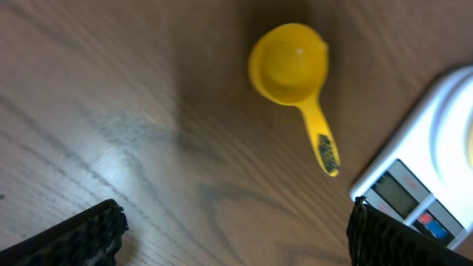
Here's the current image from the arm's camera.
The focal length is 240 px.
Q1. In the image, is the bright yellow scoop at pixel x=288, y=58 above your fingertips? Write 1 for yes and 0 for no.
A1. 1

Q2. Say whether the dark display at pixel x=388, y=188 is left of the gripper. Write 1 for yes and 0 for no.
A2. 0

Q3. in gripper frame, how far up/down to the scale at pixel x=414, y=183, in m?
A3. Down by 0.085 m

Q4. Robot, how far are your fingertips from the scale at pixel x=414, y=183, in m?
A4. 0.242 m

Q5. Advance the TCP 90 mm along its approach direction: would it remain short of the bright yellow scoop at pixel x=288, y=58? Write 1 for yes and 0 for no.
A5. 1

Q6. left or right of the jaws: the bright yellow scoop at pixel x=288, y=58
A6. Right

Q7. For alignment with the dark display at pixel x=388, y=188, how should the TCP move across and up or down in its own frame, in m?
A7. Right by 0.155 m, down by 0.088 m

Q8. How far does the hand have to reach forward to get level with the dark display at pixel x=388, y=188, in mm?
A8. 125 mm

